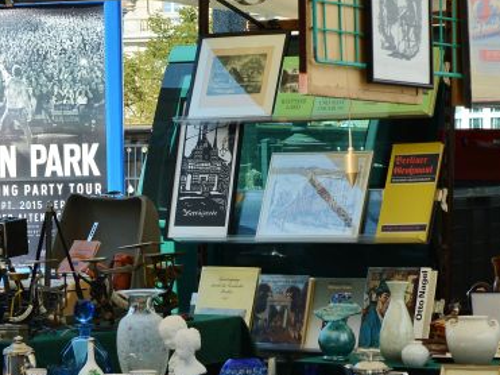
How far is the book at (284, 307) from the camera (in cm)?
776.6
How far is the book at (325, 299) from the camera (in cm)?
774.2
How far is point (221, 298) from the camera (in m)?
7.859
